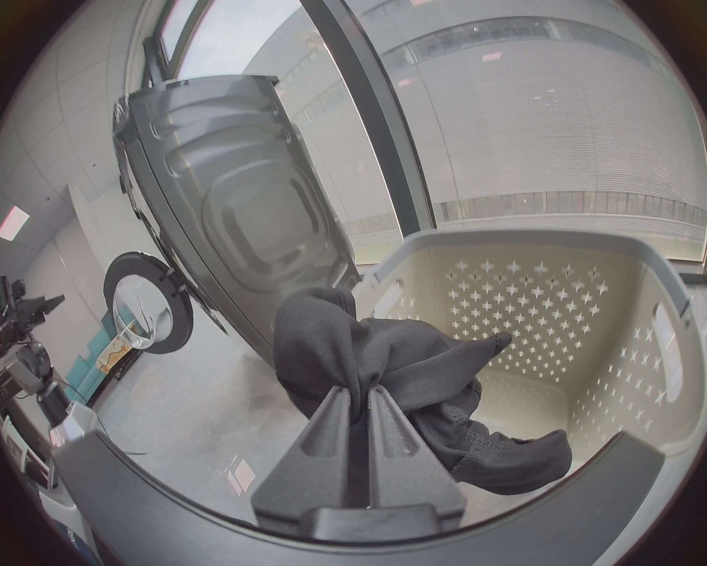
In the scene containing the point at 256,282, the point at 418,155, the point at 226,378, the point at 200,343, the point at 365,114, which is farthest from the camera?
the point at 200,343

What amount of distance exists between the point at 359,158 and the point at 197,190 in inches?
20.44

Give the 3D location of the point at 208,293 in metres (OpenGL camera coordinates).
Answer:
(-0.255, -0.022, -0.283)

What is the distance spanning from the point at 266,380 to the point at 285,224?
0.578 m

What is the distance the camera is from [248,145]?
0.319 m

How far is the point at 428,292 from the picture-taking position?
328mm

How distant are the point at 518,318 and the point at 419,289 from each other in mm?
183

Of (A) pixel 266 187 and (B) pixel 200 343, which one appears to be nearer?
(A) pixel 266 187

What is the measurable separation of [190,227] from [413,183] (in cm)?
56.2

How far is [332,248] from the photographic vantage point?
1.730 feet

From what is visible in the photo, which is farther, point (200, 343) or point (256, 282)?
point (200, 343)

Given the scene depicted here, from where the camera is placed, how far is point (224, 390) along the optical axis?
654mm

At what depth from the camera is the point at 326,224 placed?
0.506 metres

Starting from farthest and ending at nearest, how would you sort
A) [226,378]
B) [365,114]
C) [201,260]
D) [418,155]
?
1. [226,378]
2. [418,155]
3. [365,114]
4. [201,260]

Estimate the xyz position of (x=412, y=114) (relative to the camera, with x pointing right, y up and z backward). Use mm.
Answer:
(163, 474, -425)

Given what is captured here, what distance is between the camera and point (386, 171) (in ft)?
1.663

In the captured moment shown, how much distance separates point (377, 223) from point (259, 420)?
0.830 metres

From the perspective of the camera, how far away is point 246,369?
2.380 feet

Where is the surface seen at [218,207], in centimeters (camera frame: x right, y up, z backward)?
(-24.7, 13.3, -28.7)

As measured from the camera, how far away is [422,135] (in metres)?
0.454

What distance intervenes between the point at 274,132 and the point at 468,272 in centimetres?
51.1

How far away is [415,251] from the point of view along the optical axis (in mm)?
299

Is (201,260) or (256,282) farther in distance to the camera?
(256,282)
